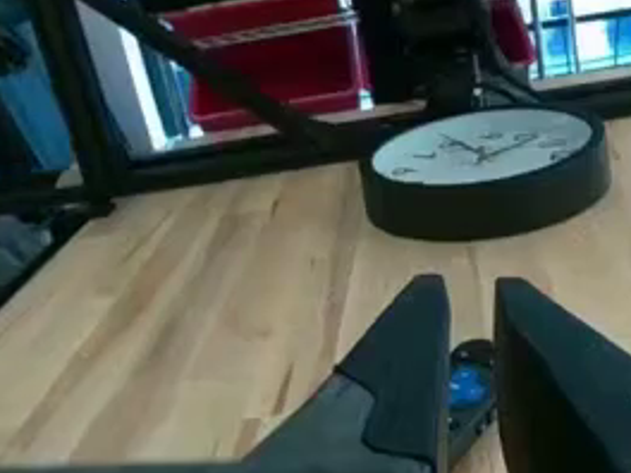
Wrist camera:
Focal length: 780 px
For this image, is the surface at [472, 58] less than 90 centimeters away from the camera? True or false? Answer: true
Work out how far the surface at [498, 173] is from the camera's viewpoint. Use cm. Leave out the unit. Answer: 54.1
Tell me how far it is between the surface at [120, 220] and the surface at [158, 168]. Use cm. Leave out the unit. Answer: 8.2
